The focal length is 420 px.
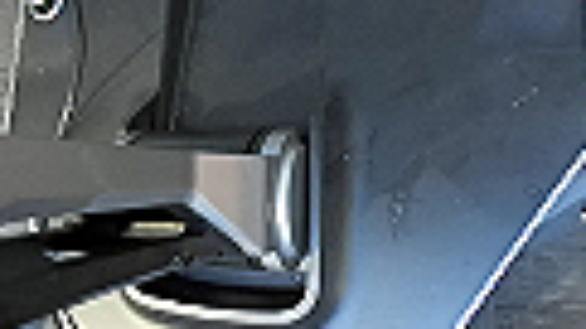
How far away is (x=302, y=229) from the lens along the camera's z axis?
0.361 meters

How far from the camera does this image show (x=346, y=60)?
41.5cm

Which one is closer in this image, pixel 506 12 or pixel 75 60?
pixel 506 12

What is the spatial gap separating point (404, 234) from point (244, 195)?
0.160 metres

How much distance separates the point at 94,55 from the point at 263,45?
0.208 m

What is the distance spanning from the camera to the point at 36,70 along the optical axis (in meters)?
0.538

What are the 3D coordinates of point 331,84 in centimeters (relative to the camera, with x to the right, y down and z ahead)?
(3.8, -7.7, 41.5)

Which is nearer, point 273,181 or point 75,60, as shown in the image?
point 273,181

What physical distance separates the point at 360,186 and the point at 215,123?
0.602ft

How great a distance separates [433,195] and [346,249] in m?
0.092

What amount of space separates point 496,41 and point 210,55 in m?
0.301

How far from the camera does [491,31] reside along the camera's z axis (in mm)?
378

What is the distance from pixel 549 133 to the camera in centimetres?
35.3

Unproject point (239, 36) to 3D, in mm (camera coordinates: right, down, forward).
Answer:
(-61, -146, 491)

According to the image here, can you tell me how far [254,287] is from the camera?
1.392 feet

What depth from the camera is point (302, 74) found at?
0.459 m

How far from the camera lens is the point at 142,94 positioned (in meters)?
0.483

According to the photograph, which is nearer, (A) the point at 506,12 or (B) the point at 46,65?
(A) the point at 506,12

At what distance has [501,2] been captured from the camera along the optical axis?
379 mm

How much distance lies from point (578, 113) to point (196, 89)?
0.380 metres

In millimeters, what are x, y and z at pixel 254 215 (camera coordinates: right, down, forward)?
(-28, 37, 308)
